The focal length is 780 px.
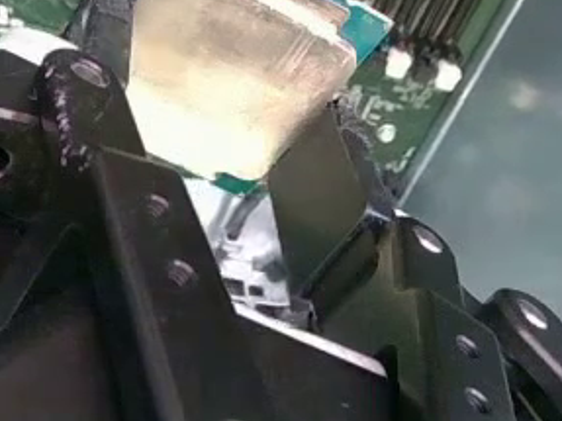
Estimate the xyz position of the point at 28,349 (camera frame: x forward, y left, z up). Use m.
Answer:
(0.069, 0.023, -0.013)

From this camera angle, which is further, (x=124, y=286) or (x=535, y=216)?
(x=535, y=216)

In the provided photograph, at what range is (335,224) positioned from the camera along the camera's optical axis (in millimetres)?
135

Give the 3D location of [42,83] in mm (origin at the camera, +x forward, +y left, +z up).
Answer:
(106, 34, 18)

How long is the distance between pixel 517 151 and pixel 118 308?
22.8 cm

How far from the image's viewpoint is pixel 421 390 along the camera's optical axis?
90 millimetres

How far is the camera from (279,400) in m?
0.083

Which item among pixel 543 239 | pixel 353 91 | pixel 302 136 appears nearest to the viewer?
pixel 302 136

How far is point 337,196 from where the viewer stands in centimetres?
13.8

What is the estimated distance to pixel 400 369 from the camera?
9.7 cm

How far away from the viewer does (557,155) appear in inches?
10.17

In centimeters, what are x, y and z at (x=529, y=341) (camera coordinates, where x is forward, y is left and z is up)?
(11.5, -3.4, -1.8)

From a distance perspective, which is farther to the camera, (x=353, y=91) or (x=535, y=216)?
(x=353, y=91)

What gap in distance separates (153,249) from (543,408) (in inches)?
2.40

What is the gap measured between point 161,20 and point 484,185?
0.614ft

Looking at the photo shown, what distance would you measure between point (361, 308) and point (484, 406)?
0.028m

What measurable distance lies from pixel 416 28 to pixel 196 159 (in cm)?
16.7

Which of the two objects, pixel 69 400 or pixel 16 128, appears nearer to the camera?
pixel 69 400

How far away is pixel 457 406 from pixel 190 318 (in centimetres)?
3.2

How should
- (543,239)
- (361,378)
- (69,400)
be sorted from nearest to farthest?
1. (69,400)
2. (361,378)
3. (543,239)

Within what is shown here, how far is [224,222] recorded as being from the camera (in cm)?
37.9

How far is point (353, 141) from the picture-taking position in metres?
0.145

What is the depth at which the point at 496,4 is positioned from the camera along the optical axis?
0.976ft
